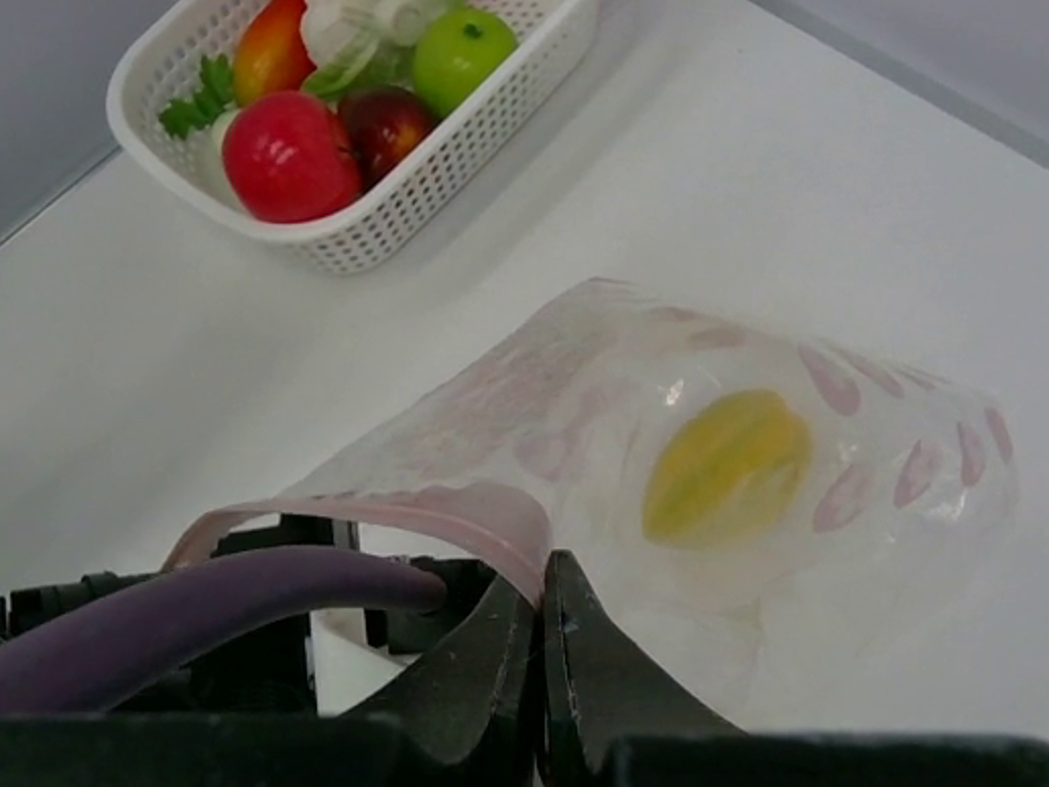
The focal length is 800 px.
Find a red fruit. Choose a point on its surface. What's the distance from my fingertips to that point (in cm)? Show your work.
Where the fingertips would meet: pixel (541, 566), depth ≈ 14.9 cm
Red fruit: pixel (287, 157), depth ≈ 45.7 cm
Forward = object depth − fingertip depth = 45.7 − 14.9 = 30.8 cm
Right of the fingertips ≈ -15.4 cm
Down from the fingertips ≈ -19.4 cm
Distance = √(forward² + right² + down²) = √(30.8² + (-15.4)² + (-19.4)²) = 39.5 cm
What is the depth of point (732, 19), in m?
0.612
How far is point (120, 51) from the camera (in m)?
0.641
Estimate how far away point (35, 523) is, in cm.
52.2
